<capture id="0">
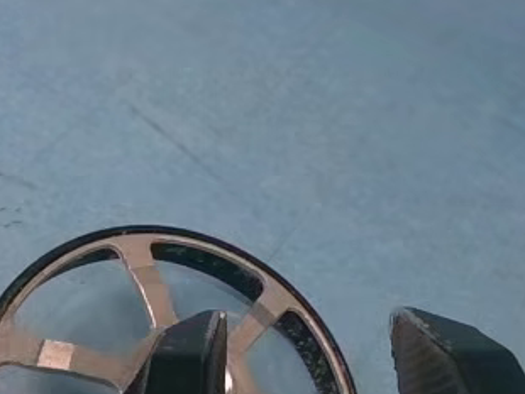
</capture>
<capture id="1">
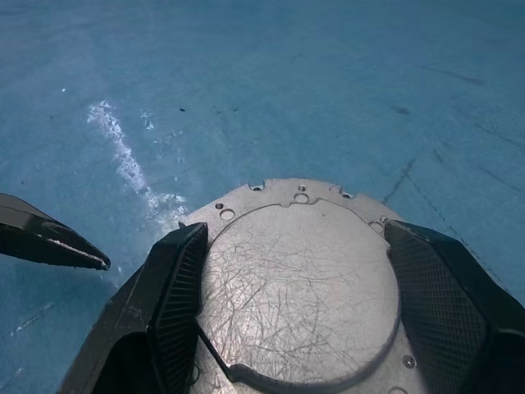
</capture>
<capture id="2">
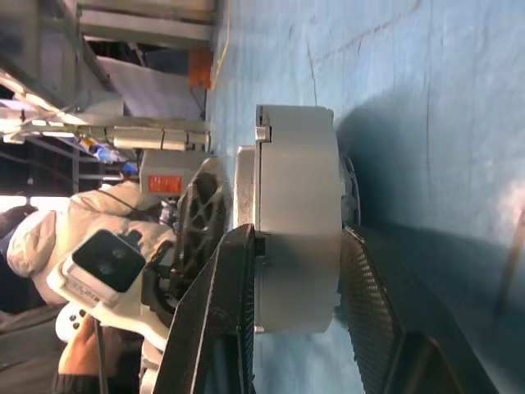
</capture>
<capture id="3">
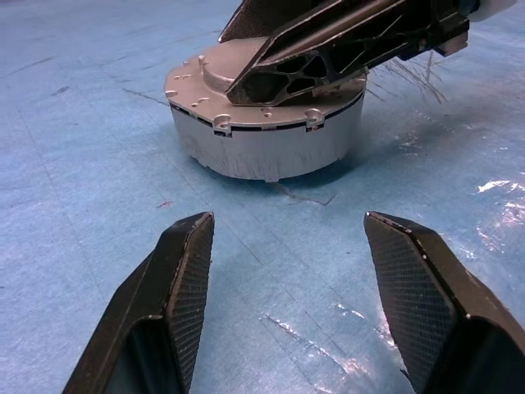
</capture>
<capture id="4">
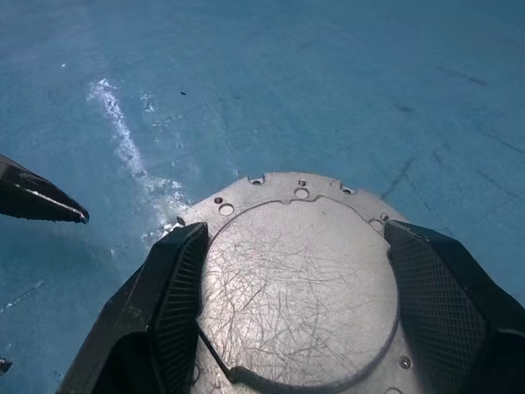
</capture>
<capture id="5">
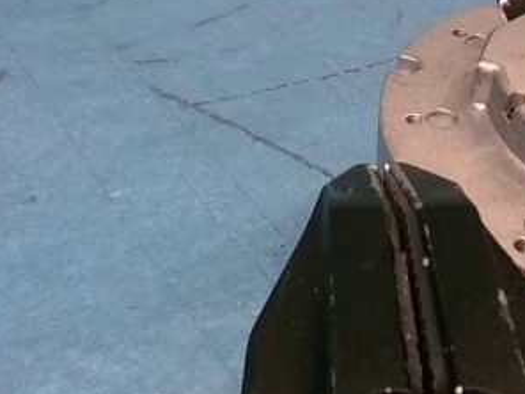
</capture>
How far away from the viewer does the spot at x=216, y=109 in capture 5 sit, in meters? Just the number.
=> 0.181
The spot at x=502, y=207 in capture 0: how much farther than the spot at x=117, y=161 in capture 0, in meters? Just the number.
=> 0.039
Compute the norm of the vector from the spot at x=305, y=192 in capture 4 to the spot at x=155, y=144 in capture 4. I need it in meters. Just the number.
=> 0.106
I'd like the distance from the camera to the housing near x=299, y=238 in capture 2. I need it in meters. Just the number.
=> 0.092
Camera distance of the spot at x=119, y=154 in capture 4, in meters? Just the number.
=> 0.182
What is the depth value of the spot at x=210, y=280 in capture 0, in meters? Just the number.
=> 0.161
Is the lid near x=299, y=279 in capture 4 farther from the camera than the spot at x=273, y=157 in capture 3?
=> nope
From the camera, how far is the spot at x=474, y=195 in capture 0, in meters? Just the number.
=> 0.227
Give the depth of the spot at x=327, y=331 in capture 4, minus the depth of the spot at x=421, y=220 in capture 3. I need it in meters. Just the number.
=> -0.053
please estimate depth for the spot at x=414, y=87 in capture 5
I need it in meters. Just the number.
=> 0.127
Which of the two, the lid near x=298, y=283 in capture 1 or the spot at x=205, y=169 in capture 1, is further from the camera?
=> spot at x=205, y=169 in capture 1
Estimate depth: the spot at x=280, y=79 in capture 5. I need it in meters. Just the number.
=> 0.191
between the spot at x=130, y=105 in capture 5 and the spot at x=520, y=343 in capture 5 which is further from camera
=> spot at x=130, y=105 in capture 5
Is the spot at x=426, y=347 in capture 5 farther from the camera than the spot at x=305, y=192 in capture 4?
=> nope
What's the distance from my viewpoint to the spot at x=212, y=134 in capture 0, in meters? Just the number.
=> 0.207
